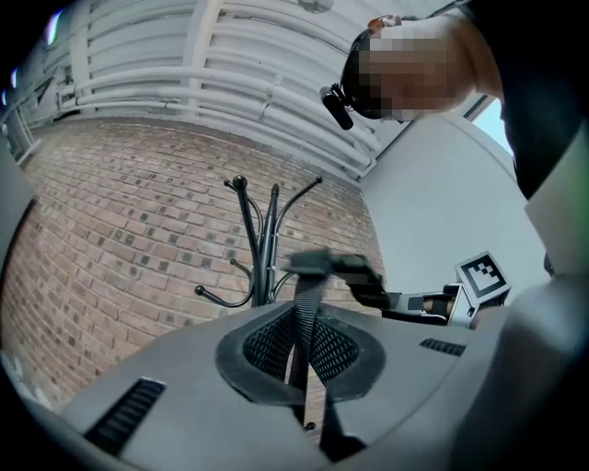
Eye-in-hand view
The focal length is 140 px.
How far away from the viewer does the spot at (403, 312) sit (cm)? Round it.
15 centimetres
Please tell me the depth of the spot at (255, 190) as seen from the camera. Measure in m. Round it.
0.76 metres
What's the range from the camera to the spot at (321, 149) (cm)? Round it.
106 centimetres
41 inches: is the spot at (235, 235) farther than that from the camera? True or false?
False
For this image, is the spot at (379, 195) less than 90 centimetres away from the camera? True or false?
False
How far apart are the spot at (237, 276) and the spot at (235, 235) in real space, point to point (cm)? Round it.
18 centimetres
